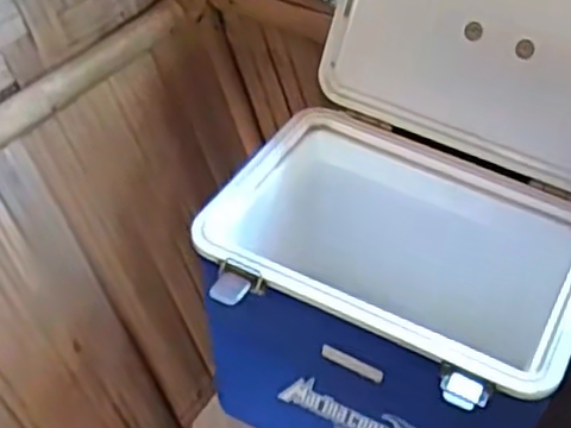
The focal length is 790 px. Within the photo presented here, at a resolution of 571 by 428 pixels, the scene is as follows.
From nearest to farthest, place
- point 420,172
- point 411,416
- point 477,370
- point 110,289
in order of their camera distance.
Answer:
point 477,370
point 411,416
point 420,172
point 110,289

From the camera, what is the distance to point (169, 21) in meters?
1.002

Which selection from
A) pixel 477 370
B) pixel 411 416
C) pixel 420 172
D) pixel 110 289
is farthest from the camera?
pixel 110 289

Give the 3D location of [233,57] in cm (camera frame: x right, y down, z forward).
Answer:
(-6.5, -20.8, 107.5)

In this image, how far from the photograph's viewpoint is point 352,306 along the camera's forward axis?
71.1cm

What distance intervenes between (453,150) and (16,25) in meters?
0.476

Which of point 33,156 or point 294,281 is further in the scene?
point 33,156

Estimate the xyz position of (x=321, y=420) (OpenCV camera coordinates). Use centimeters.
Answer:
(4.1, 22.3, 85.5)

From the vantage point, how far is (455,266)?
0.873 m

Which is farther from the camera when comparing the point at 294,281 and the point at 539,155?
the point at 539,155

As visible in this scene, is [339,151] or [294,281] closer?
[294,281]

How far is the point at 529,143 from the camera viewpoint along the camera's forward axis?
82.0 cm

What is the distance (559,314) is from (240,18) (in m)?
0.566

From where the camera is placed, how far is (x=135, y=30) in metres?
0.972

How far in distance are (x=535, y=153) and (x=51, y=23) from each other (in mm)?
539

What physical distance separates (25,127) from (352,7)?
0.369 metres

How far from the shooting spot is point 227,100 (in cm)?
109.3

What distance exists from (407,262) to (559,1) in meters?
0.329

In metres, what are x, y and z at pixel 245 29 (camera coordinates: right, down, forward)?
(-0.048, -0.240, 1.045)

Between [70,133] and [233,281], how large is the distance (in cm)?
31.0

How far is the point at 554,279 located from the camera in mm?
809

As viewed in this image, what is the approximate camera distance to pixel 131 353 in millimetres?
1054

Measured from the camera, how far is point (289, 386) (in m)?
0.842
